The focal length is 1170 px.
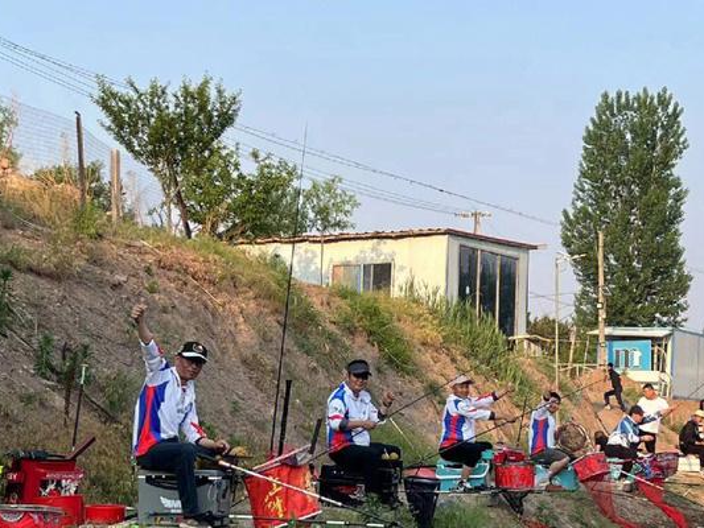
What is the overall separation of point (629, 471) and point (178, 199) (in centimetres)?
1212

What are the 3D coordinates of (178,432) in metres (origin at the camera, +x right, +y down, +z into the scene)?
(-1.28, 1.24, 8.60)

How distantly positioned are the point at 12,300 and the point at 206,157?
1208cm

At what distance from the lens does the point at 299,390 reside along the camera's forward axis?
19903 millimetres

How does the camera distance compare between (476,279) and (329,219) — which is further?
(329,219)

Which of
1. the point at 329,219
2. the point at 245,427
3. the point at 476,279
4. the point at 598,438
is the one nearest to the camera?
the point at 245,427

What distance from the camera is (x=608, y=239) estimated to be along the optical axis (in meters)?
56.7

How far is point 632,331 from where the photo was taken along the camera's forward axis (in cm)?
4858

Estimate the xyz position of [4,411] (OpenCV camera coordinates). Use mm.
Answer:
(-3615, 1533, 12111)

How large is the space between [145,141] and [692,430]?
527 inches

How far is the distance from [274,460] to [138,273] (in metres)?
10.4

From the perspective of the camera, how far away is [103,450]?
1208 cm

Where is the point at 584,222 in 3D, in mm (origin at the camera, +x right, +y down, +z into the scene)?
(11540, -2065, 57890)

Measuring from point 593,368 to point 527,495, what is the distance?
81.6ft

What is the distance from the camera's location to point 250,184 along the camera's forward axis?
87.7 feet

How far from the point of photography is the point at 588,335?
180 ft

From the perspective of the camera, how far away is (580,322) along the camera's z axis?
58.1 meters

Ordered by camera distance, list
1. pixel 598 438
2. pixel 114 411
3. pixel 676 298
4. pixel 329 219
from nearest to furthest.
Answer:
pixel 114 411, pixel 598 438, pixel 329 219, pixel 676 298

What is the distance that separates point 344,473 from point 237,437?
5110 millimetres

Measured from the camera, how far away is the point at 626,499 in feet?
58.7

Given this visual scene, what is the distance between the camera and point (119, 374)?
14.8 m

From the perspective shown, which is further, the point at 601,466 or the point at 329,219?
the point at 329,219

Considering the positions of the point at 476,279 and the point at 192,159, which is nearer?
the point at 192,159
